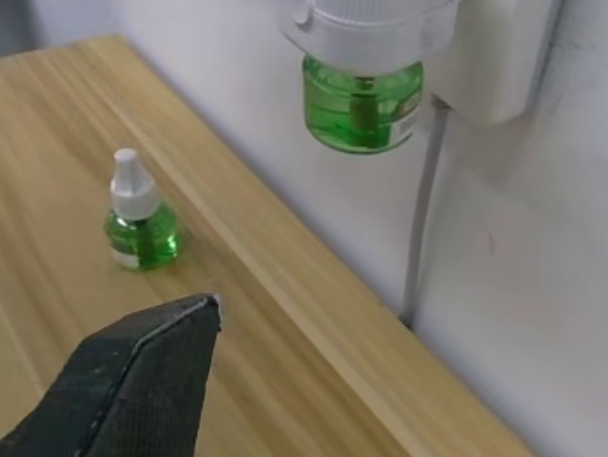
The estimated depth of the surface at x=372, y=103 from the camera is 24cm.
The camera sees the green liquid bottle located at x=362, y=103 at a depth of 24cm.
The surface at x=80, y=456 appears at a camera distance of 6cm.
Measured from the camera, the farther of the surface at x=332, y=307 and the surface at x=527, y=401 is the surface at x=332, y=307.
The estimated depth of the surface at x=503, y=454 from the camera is 34cm.
